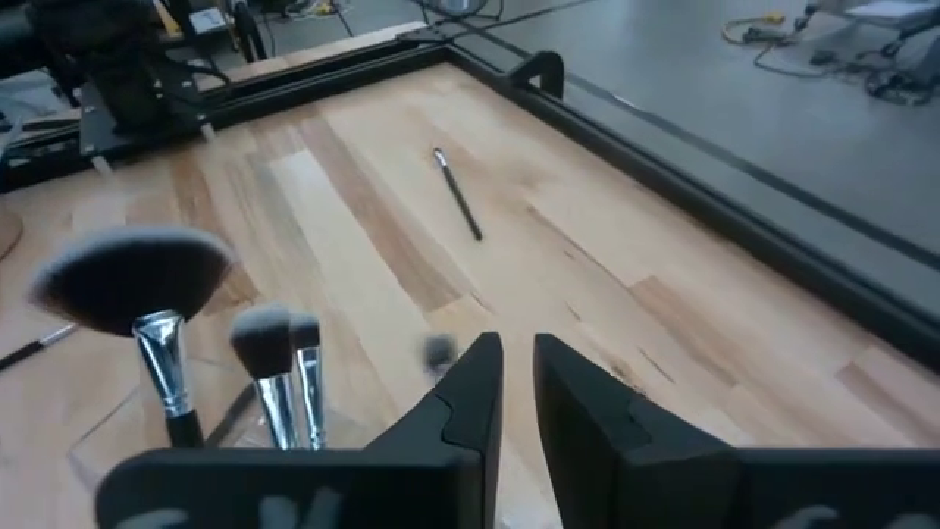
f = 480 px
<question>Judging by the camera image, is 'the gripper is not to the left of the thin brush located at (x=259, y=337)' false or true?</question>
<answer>true</answer>
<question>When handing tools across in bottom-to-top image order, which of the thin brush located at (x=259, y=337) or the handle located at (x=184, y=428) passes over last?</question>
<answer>the thin brush</answer>
